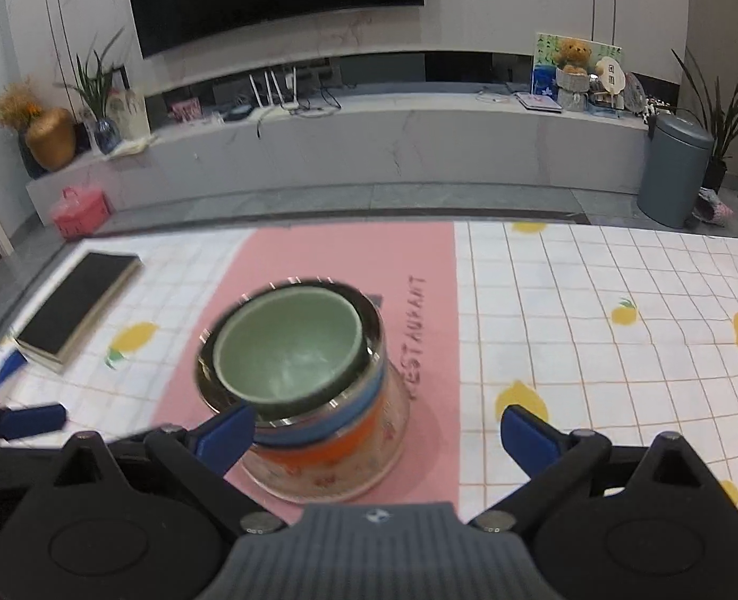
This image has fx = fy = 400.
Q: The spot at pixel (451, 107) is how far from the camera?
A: Looks like 1.32 m.
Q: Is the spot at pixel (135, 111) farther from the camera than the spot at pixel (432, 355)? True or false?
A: True.
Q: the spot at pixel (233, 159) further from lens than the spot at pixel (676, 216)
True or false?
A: True.
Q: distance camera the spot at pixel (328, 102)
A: Roughly 1.46 m.
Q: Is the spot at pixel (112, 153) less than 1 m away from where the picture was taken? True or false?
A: False.
